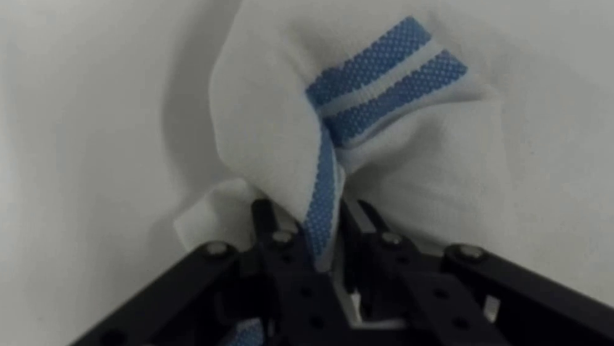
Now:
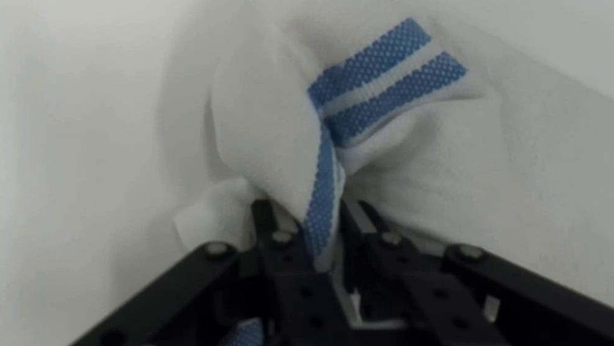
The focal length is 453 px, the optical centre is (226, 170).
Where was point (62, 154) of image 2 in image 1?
out of view
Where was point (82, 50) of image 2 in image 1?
out of view
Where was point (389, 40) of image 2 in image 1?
moved
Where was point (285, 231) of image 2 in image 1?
on the gripper
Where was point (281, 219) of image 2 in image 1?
on the gripper
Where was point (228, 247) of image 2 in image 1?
on the gripper
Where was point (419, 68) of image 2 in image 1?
moved
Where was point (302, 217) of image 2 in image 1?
moved
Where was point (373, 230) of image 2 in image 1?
on the gripper
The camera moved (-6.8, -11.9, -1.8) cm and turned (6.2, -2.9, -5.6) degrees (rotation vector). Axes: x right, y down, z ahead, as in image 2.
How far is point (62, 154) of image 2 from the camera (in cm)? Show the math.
In image 1: out of view, so can't triangulate
Estimated depth ≈ 18.3 cm
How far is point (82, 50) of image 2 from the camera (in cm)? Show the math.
In image 1: out of view, so can't triangulate
Estimated depth ≈ 17.8 cm
